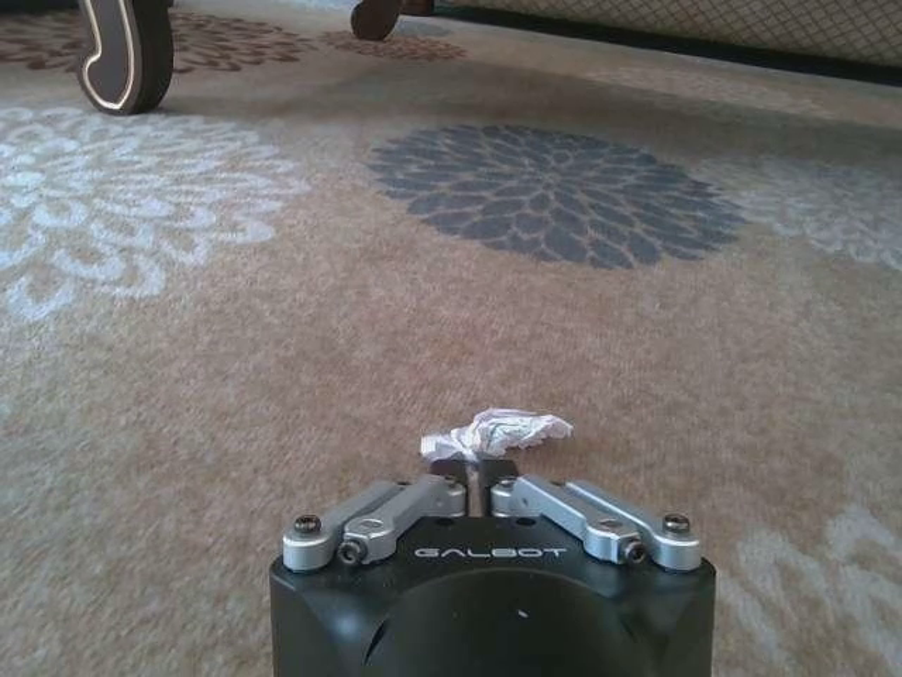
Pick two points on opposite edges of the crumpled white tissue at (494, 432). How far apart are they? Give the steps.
Physical size ≈ 6.7 cm
Opposite edges: (420, 453), (553, 416)
Apparent size = √((553 - 420)² + (453 - 416)²) = 138 px
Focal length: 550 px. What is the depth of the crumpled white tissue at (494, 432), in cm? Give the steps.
Depth = focal length × physical size / apparent size = 550 × 6.7 / 138 = 26.7 cm
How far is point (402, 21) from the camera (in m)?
1.405
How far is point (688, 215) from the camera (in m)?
0.527
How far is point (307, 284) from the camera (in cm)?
36.8
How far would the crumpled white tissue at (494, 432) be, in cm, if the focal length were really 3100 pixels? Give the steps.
Depth = focal length × physical size / apparent size = 3100 × 6.7 / 138 = 150.5 cm
